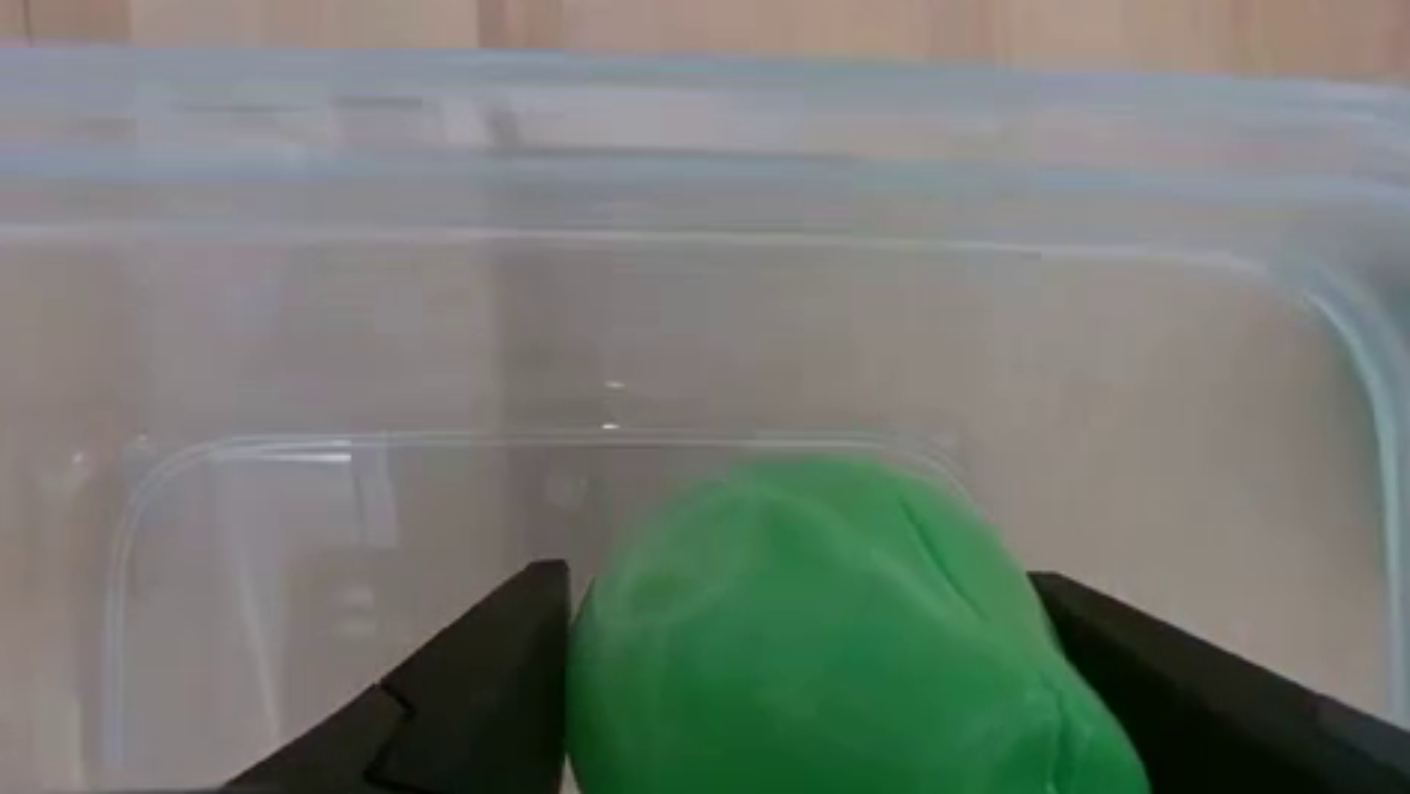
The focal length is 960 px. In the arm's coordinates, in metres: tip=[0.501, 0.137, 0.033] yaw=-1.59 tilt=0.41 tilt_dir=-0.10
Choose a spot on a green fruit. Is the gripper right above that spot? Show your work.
Green fruit: at (843, 709)
Spot straight below the gripper: (795, 609)
Error right in the picture ≈ 0.000 m
Error up in the picture ≈ -0.005 m
Picture right, in the arm's axes = (cos(yaw), sin(yaw)) = (cos(-1.59), sin(-1.59)) = (-0.019, -1.000)
Picture up, in the arm's axes = (-sin(yaw), cos(yaw)) = (1.000, -0.019)
Move = error right * picture right + error up * picture up = 0.000 * (-0.019, -1.000) + (-0.005) * (1.000, -0.019) = (-0.005, 0.000) m
Goal = tip + move = (0.501, 0.137) + (-0.005, 0.000) = (0.496, 0.137) m
Distance to move = sqrt((-0.005)^2 + 0.000^2) = 0.005 m
Lined up (within 0.02 m)? 0.005 < 0.02, so yes
